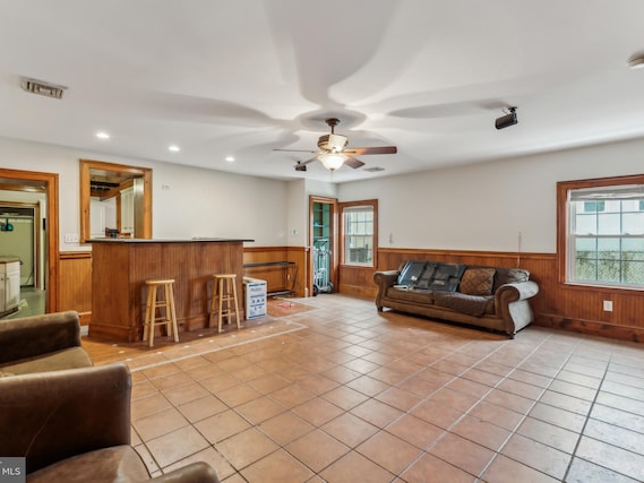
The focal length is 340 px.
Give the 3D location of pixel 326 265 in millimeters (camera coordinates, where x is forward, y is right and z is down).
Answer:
(7522, 86, 528)

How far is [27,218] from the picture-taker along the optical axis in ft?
25.1

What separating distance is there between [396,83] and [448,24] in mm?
682

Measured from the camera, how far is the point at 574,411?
252cm

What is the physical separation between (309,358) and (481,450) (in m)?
1.78

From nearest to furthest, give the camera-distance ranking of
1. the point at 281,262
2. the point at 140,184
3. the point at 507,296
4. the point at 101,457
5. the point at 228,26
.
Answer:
the point at 101,457 → the point at 228,26 → the point at 507,296 → the point at 140,184 → the point at 281,262

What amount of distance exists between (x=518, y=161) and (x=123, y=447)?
5.65 metres

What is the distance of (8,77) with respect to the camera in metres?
2.48

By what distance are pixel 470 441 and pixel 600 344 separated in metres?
3.05

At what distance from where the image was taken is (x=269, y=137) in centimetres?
406

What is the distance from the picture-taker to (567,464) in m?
1.94

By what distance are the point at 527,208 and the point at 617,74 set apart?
8.92ft

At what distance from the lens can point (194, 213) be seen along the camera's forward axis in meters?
5.78

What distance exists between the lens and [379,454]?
198 cm

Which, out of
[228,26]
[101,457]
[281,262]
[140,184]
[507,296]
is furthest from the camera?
[281,262]

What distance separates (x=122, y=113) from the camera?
3237 millimetres

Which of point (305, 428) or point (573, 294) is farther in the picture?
point (573, 294)

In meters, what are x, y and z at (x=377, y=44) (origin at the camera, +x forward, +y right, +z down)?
(2.10, 0.34, -1.22)

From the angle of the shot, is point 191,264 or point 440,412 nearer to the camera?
point 440,412

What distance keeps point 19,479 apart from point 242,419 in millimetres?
1354

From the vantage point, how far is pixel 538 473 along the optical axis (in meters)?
1.86

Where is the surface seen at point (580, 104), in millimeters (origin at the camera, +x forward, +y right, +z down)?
(3107, 2300, -1226)
